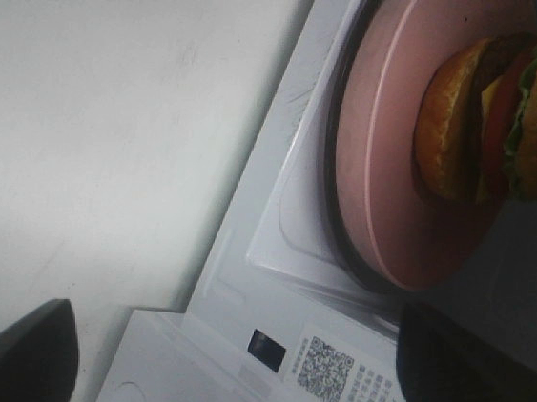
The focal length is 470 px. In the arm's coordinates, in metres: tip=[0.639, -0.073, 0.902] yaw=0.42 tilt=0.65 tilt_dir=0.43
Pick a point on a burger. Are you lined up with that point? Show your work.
Burger: pixel (477, 124)
Where the gripper would land, going straight down: (50, 190)
Gap right in the image ≈ 0.229 m
Gap up in the image ≈ 0.023 m
Image right, in the arm's axes = (cos(yaw), sin(yaw)) = (cos(0.42), sin(0.42)) = (0.913, 0.408)
Image up, in the arm's axes = (-sin(yaw), cos(yaw)) = (-0.408, 0.913)
Move = gap right · image right + gap up · image up = 0.229 · (0.913, 0.408) + 0.023 · (-0.408, 0.913) = (0.200, 0.114) m
New position = tip + move = (0.639, -0.073) + (0.200, 0.114) = (0.839, 0.041) m
Length of the move = √(0.200² + 0.114²) = 0.230 m
Lined up (within 0.02 m)? 0.230 ≥ 0.02, so no
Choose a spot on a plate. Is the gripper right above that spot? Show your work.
Plate: pixel (391, 190)
Where the gripper would land, going straight down: (50, 190)
Gap right in the image ≈ 0.200 m
Gap up in the image ≈ -0.024 m
Image right, in the arm's axes = (cos(yaw), sin(yaw)) = (cos(0.42), sin(0.42)) = (0.913, 0.408)
Image up, in the arm's axes = (-sin(yaw), cos(yaw)) = (-0.408, 0.913)
Move = gap right · image right + gap up · image up = 0.200 · (0.913, 0.408) + (-0.024) · (-0.408, 0.913) = (0.192, 0.060) m
New position = tip + move = (0.639, -0.073) + (0.192, 0.060) = (0.831, -0.013) m
Length of the move = √(0.192² + 0.060²) = 0.201 m
Lined up (within 0.02 m)? 0.201 ≥ 0.02, so no
